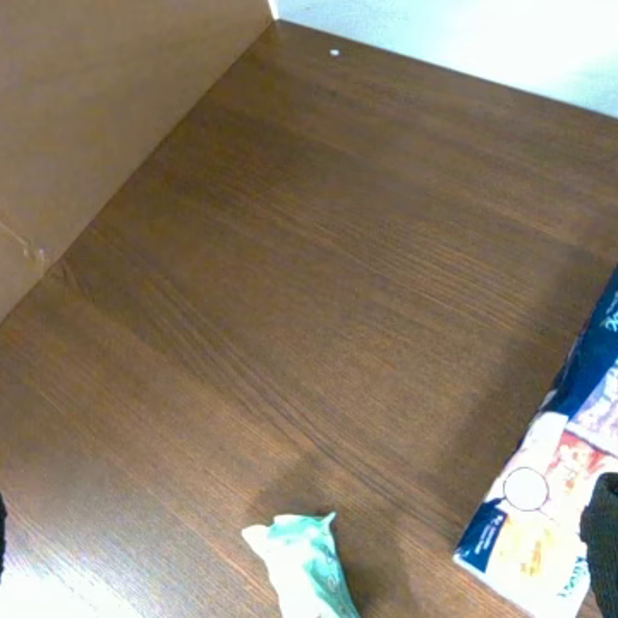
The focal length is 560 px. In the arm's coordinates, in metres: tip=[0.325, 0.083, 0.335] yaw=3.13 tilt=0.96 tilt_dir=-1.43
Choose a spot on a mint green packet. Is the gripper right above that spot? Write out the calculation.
Mint green packet: pixel (292, 546)
Where the gripper would land: (416, 579)
Offset right in the picture ~ -0.078 m
Offset up in the picture ~ 0.019 m
Picture right, in the arm's axes = (cos(yaw), sin(yaw)) = (cos(3.13), sin(3.13)) = (-1.000, 0.012)
Picture up, in the arm's axes = (-sin(yaw), cos(yaw)) = (-0.012, -1.000)
Move = offset right * picture right + offset up * picture up = -0.078 * (-1.000, 0.012) + 0.019 * (-0.012, -1.000) = (0.078, -0.020) m
Goal = tip + move = (0.325, 0.083) + (0.078, -0.020) = (0.403, 0.063) m
Distance to move = sqrt(0.078**2 + (-0.020)**2) = 0.081 m
Lined up (within 0.02 m)? 0.081 >= 0.02, so no
